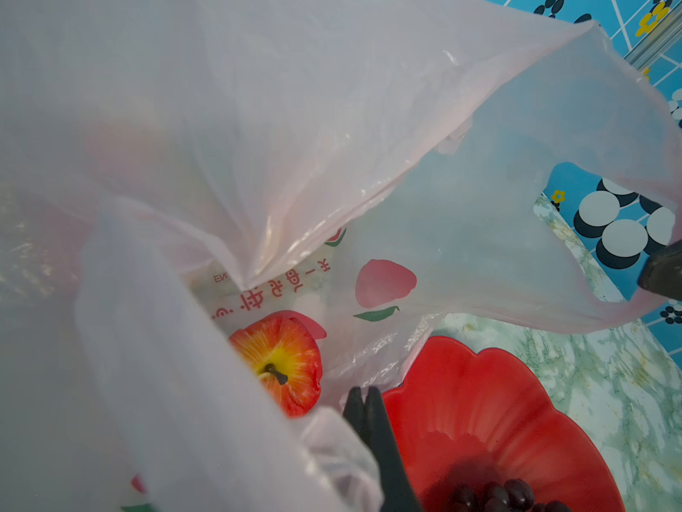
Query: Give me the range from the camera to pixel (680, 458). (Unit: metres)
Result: 0.359 metres
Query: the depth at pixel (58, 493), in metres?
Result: 0.165 metres
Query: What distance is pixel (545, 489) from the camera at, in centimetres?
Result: 25.1 centimetres
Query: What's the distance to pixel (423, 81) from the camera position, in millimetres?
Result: 94 millimetres
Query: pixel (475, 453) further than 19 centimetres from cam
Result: yep
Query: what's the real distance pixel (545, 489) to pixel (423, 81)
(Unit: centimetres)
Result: 33.0 centimetres
